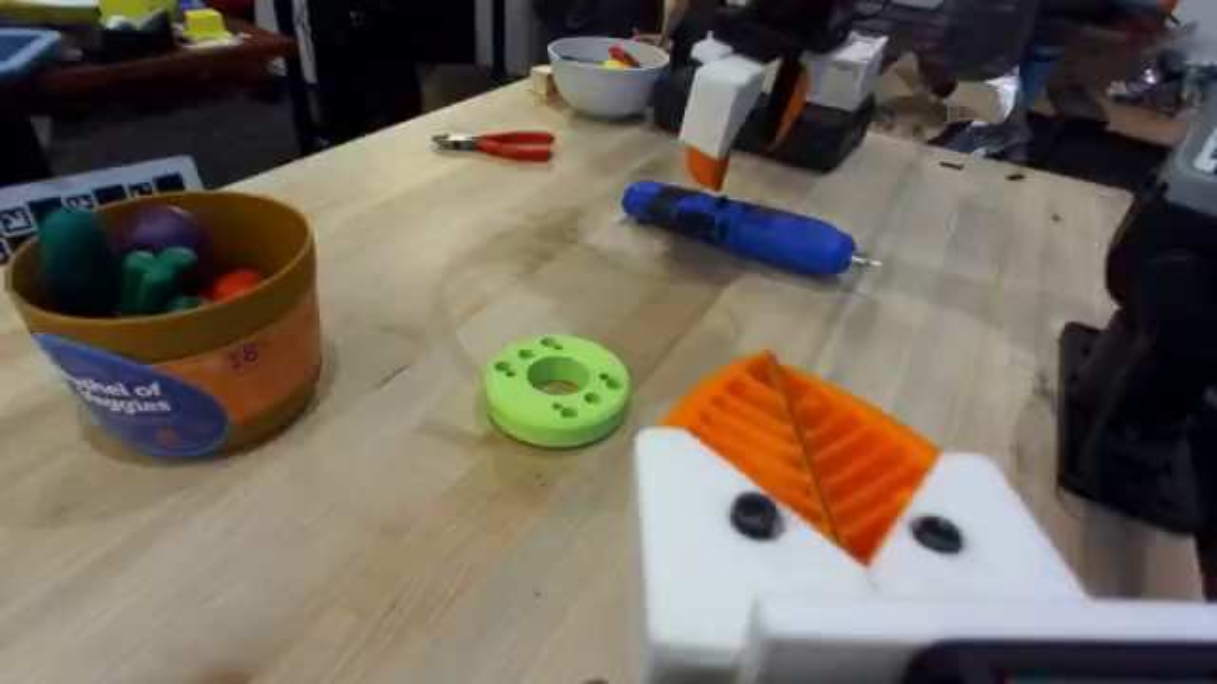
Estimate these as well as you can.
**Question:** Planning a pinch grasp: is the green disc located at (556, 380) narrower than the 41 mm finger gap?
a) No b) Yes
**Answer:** a)

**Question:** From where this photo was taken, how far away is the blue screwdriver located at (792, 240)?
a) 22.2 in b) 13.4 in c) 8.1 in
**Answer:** a)

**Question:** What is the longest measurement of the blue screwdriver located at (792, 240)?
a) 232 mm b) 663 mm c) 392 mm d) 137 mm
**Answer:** a)

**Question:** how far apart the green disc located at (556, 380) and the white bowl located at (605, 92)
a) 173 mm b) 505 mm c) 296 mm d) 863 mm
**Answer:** b)

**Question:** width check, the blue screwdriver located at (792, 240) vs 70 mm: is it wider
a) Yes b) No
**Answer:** b)

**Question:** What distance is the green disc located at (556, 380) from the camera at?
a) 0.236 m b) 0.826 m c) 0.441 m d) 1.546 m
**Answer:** c)

